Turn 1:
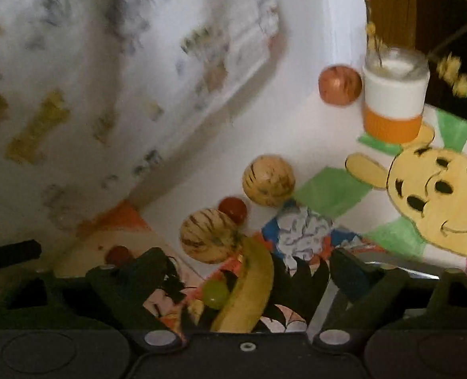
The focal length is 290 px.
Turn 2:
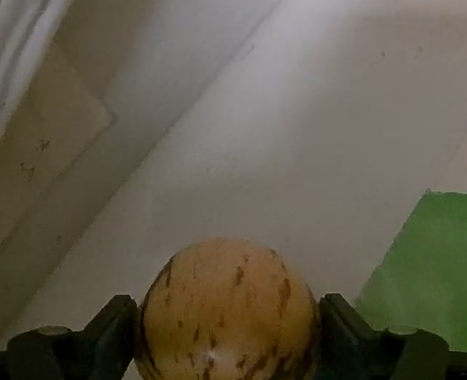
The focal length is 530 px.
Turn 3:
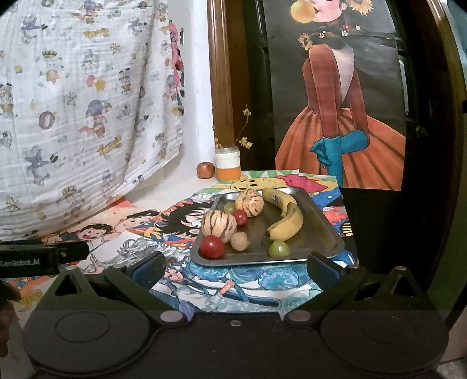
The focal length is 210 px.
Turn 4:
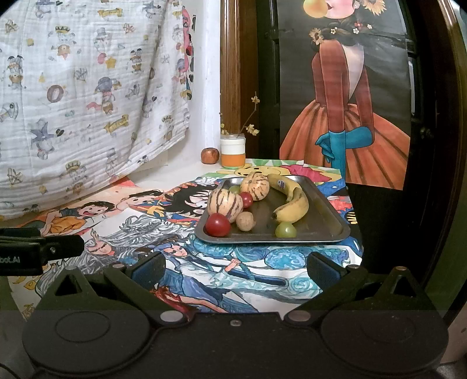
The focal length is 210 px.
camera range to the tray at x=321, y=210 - 0.34 meters
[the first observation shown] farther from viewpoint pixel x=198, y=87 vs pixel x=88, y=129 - Pixel x=198, y=87
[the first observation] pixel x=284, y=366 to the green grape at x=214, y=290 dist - 0.20 meters
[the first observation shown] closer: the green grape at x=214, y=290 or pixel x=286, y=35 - The green grape at x=214, y=290
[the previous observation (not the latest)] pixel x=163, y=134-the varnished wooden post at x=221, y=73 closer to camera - Pixel x=163, y=134
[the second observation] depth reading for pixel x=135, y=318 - 0.13 meters
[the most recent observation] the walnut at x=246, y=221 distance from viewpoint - 0.29 meters
